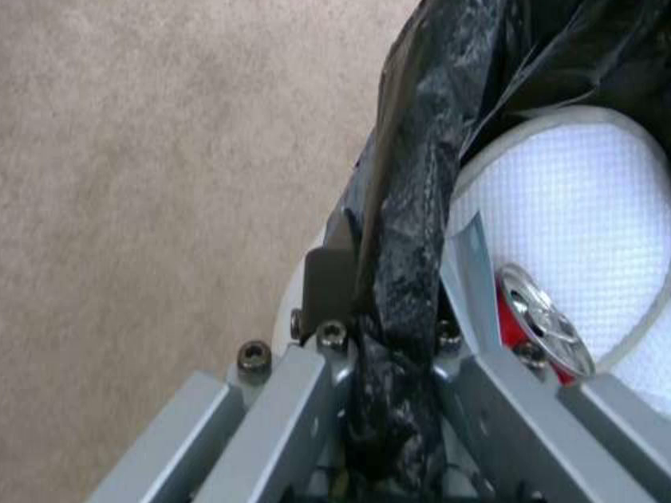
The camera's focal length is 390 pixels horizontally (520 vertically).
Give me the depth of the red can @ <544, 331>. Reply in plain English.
Close to 17.9 centimeters.
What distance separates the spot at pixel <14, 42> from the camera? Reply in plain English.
It's roughly 42.1 centimeters from the lens.
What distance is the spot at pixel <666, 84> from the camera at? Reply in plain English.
Approximately 16.9 centimeters.
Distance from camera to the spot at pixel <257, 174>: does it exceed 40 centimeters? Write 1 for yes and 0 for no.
1
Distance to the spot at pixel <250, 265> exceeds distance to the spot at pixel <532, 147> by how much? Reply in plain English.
About 26.5 centimeters.
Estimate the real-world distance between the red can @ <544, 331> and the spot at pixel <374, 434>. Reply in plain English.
They're about 12.2 centimeters apart.
